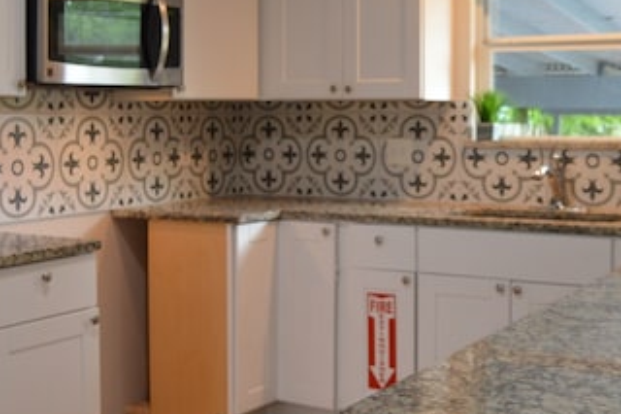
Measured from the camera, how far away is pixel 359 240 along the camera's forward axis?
4.10m

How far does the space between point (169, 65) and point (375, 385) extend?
59.5 inches

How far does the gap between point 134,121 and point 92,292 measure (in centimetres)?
126

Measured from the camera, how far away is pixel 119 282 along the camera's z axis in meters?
4.42

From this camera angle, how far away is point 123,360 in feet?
14.7

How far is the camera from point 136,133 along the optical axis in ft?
14.8

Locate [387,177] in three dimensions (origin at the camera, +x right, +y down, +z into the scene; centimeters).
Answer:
(35, -13, 467)

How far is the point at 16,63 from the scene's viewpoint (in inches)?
135

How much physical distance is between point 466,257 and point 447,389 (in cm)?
238

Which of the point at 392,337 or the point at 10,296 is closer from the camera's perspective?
the point at 10,296

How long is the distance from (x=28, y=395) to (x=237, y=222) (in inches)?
44.0

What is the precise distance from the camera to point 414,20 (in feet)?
13.8

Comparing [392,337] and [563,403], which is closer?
[563,403]

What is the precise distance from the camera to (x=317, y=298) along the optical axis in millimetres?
4202

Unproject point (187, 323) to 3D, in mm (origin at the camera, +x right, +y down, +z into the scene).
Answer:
(-492, 465, 4193)

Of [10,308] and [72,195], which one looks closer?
[10,308]

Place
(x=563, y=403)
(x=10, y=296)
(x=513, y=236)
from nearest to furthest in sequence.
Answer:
(x=563, y=403) → (x=10, y=296) → (x=513, y=236)

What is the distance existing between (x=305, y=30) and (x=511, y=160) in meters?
1.07

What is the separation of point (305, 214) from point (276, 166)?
0.82m

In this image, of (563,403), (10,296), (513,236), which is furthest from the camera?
(513,236)

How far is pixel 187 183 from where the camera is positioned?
15.8 ft

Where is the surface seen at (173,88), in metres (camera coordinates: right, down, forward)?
(-0.54, -0.47, 4.09)

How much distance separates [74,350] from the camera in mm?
3377
